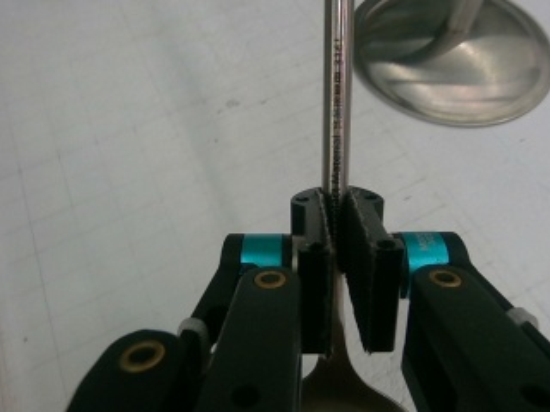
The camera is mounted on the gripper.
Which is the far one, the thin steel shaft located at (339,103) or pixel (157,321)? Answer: pixel (157,321)
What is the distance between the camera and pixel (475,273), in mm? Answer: 74mm
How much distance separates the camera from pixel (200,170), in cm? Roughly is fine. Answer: 23cm
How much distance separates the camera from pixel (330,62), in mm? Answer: 91mm
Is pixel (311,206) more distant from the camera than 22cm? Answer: no
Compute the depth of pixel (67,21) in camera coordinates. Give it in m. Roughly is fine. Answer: 0.30m
